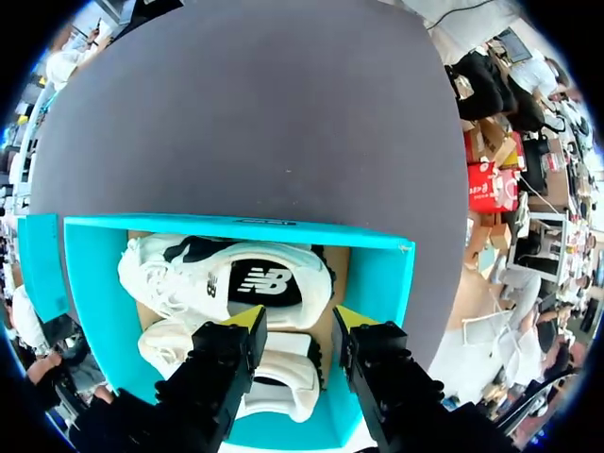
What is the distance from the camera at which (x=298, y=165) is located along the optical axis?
0.831 ft

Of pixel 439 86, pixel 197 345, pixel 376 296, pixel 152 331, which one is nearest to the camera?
pixel 197 345

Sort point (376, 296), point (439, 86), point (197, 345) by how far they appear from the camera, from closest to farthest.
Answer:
point (197, 345) → point (376, 296) → point (439, 86)

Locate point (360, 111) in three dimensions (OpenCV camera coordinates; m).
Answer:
(0.089, -0.178, 0.250)

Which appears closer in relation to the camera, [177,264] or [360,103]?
[177,264]

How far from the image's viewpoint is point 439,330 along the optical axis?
0.940ft

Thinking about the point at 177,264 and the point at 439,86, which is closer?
the point at 177,264

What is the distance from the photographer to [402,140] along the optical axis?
25.6cm

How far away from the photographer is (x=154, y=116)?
0.235 meters

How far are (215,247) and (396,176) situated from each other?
0.254 metres

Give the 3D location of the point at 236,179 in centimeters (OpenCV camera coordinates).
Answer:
(-8.5, -6.9, 25.1)

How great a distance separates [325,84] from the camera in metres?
0.245

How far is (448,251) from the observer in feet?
0.894

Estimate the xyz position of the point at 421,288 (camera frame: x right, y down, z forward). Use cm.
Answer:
(19.9, 9.4, 27.5)

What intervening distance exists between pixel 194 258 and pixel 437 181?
0.352 meters

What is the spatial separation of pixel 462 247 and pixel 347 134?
28.4cm

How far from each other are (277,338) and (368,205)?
0.221 meters

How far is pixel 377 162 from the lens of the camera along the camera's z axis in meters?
0.257

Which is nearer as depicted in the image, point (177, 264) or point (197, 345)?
point (197, 345)

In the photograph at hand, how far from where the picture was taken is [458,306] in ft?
3.630

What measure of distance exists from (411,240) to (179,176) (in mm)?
357

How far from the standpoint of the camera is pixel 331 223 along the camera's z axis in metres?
0.260

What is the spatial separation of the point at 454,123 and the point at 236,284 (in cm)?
45.9
